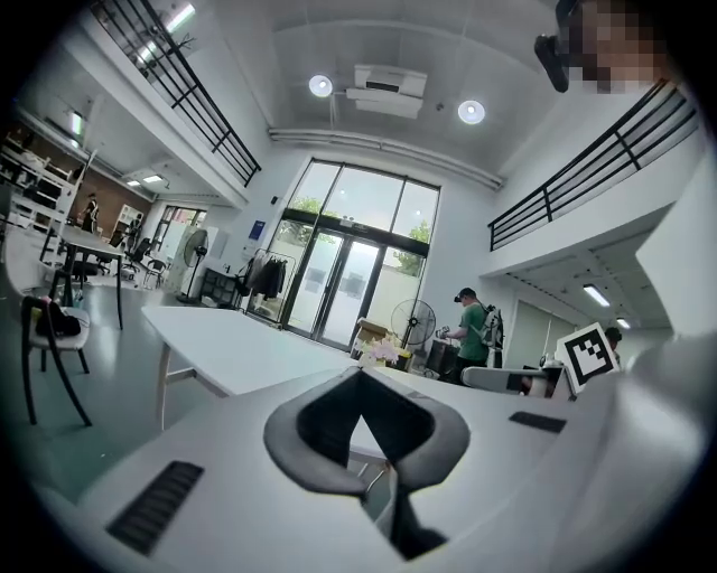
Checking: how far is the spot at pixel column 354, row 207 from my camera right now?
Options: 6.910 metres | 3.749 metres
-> 3.749 metres
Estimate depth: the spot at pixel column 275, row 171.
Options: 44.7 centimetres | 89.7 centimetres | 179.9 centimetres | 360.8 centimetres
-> 360.8 centimetres
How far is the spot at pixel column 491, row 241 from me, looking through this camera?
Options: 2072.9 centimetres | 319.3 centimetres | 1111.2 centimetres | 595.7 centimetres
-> 319.3 centimetres
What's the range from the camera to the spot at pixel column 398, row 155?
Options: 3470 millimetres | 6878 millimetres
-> 3470 millimetres
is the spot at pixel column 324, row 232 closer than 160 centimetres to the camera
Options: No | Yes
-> No
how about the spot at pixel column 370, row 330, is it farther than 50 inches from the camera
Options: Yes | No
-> Yes
